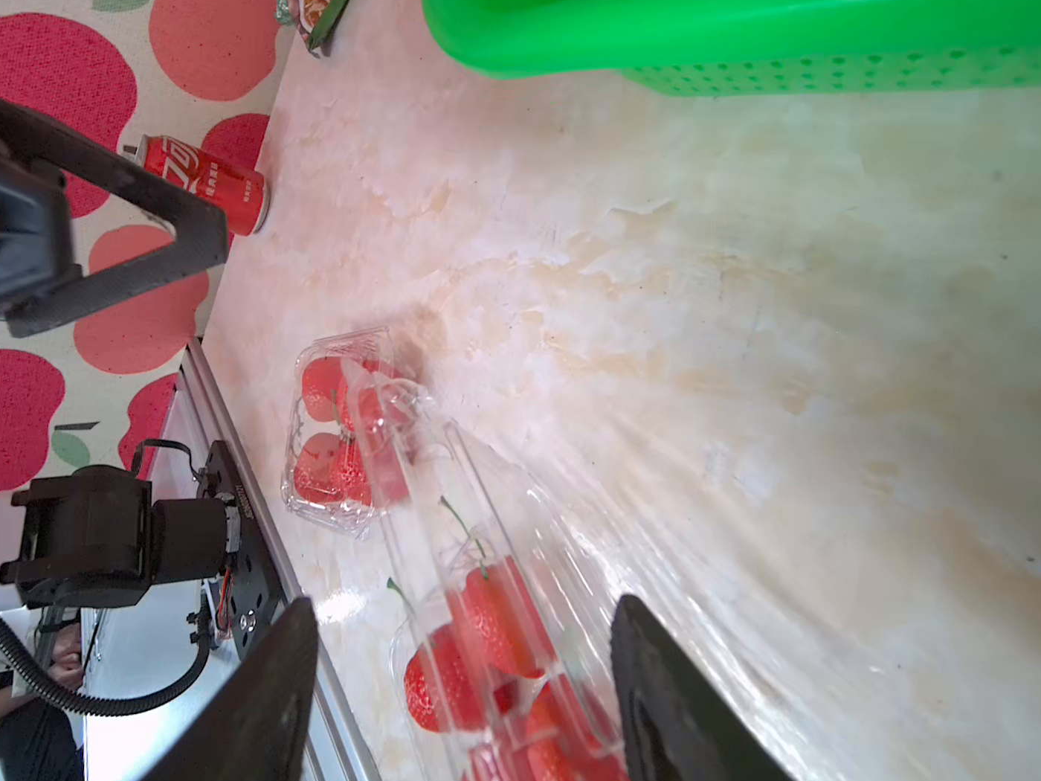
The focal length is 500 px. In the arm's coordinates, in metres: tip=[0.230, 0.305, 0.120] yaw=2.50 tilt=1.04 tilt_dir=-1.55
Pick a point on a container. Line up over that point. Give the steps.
Container: pixel (715, 2)
Going straight down, the gripper lands at: (690, 581)
Gap right in the picture: about 0.056 m
Gap up in the picture: about 0.110 m
Picture right, in the arm's axes = (cos(yaw), sin(yaw)) = (cos(2.50), sin(2.50)) = (-0.801, 0.598)
Picture up, in the arm's axes = (-sin(yaw), cos(yaw)) = (-0.598, -0.801)
Move = gap right * picture right + gap up * picture up = 0.056 * (-0.801, 0.598) + 0.110 * (-0.598, -0.801) = (-0.111, -0.055) m
Target = tip + move = (0.230, 0.305) + (-0.111, -0.055) = (0.119, 0.250) m
Length of the move = sqrt((-0.111)^2 + (-0.055)^2) = 0.124 m
Lined up to begin with (within 0.02 m)? 0.124 >= 0.02, so no
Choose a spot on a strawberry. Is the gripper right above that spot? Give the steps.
Strawberry: pixel (314, 477)
Going straight down, the gripper lands at: (690, 581)
Gap right in the picture: about -0.203 m
Gap up in the picture: about 0.037 m
Picture right, in the arm's axes = (cos(yaw), sin(yaw)) = (cos(2.50), sin(2.50)) = (-0.801, 0.598)
Picture up, in the arm's axes = (-sin(yaw), cos(yaw)) = (-0.598, -0.801)
Move = gap right * picture right + gap up * picture up = -0.203 * (-0.801, 0.598) + 0.037 * (-0.598, -0.801) = (0.140, -0.151) m
Target = tip + move = (0.230, 0.305) + (0.140, -0.151) = (0.370, 0.154) m
Length of the move = sqrt(0.140^2 + (-0.151)^2) = 0.206 m
Lined up (within 0.02 m)? 0.206 >= 0.02, so no
